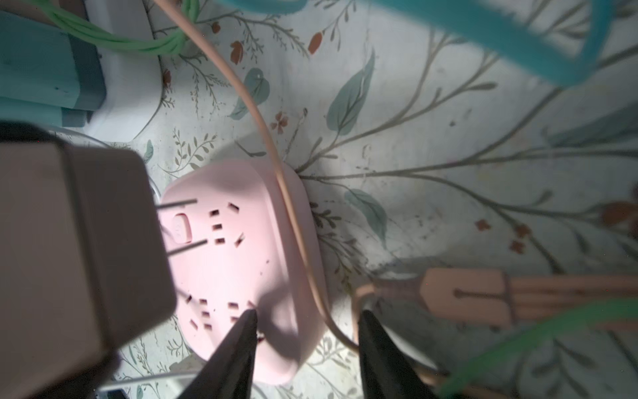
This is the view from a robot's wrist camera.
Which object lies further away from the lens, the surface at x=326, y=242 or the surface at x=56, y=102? the surface at x=56, y=102
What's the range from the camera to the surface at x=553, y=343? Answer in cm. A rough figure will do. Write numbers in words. seven centimetres
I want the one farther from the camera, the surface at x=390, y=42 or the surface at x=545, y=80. the surface at x=390, y=42
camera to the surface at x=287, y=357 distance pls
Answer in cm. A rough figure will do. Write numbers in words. nine centimetres
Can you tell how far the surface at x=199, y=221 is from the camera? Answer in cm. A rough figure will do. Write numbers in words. eleven centimetres
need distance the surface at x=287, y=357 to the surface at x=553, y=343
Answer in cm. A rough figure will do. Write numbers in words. nine centimetres
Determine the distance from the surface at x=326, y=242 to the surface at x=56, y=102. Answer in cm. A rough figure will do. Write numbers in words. nineteen centimetres
